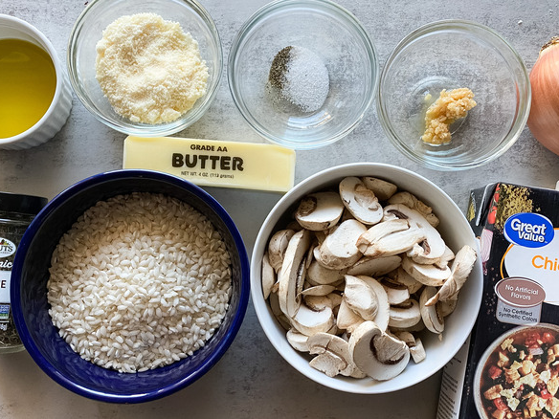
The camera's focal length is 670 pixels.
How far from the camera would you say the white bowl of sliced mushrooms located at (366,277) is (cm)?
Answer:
approx. 43.0 cm
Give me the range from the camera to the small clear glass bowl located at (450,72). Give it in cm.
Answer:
approx. 49.7 cm
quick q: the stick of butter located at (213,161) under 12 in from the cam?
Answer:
no
